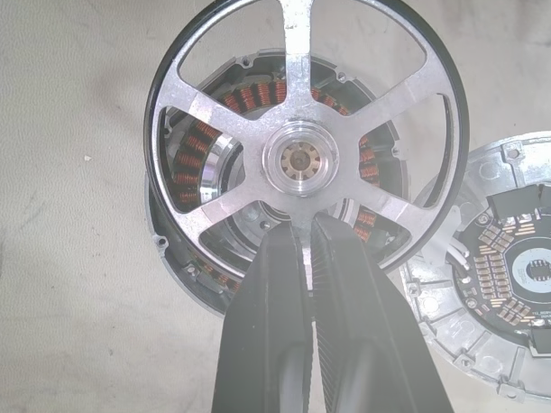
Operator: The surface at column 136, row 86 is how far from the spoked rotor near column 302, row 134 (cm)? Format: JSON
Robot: {"answer_cm": 7.6}
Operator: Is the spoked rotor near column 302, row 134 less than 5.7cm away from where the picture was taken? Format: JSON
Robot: {"answer": false}
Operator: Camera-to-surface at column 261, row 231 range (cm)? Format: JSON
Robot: {"answer_cm": 11.5}
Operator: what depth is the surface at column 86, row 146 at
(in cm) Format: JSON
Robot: {"answer_cm": 12.8}
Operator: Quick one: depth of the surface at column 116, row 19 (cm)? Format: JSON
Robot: {"answer_cm": 12.7}
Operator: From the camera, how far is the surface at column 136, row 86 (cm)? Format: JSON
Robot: {"answer_cm": 13.1}
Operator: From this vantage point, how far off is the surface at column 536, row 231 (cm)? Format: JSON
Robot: {"answer_cm": 12.4}
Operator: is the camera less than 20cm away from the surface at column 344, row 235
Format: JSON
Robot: {"answer": true}
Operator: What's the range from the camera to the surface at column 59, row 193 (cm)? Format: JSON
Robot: {"answer_cm": 12.7}
